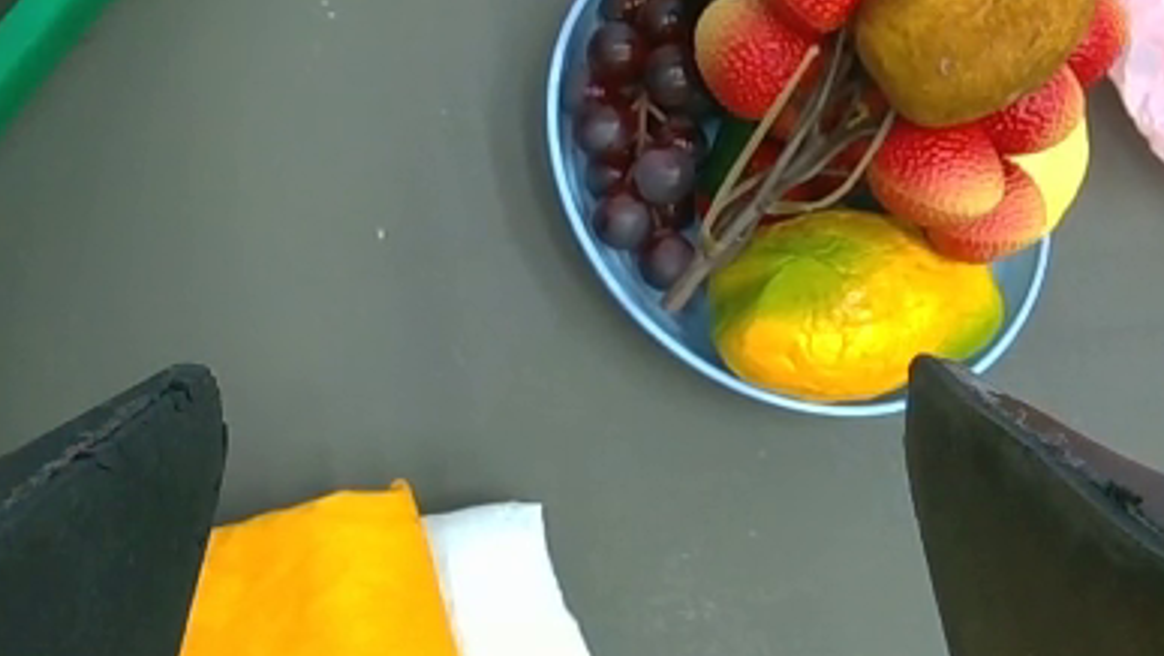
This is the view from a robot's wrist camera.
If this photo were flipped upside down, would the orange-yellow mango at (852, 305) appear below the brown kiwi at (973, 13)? no
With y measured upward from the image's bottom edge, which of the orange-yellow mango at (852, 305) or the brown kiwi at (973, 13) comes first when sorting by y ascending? the orange-yellow mango
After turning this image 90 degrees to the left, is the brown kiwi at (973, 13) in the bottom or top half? top
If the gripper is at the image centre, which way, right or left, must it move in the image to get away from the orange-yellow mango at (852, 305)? left
